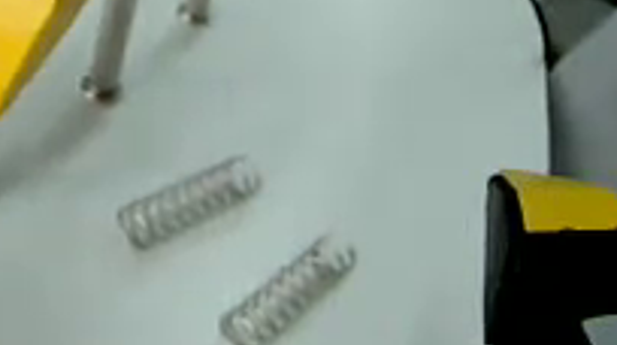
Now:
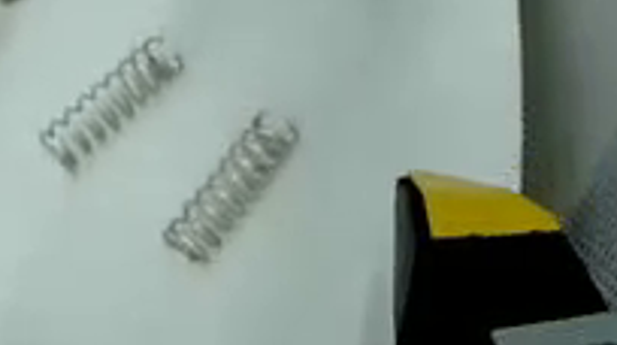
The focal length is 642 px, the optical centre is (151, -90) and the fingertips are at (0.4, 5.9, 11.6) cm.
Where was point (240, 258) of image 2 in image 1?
out of view
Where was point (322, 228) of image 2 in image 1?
out of view
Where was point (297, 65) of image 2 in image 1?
[356, 210]
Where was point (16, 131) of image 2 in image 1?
[95, 206]
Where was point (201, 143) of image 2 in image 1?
[264, 255]
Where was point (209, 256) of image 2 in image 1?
out of view
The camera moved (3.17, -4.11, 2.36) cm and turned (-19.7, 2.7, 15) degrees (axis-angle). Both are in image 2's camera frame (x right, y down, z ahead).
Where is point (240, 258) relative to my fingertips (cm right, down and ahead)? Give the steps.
Same point in image 1: out of view, so can't triangulate
Estimated depth ≈ 16.5 cm
Right of the camera ≈ 2.6 cm
Down from the camera ≈ 10.1 cm
Offset = (right, down, depth) - fingertips = (2.6, 10.1, 16.5) - (0.4, 5.9, 11.6) = (2.2, 4.2, 4.9) cm
Would closing now pinch that exact spot? no
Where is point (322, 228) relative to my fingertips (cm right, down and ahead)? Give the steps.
Same point in image 1: out of view, so can't triangulate
Estimated depth ≈ 17.1 cm
Right of the camera ≈ 5.1 cm
Down from the camera ≈ 9.6 cm
Offset = (right, down, depth) - fingertips = (5.1, 9.6, 17.1) - (0.4, 5.9, 11.6) = (4.7, 3.7, 5.5) cm
Would closing now pinch that exact spot? no
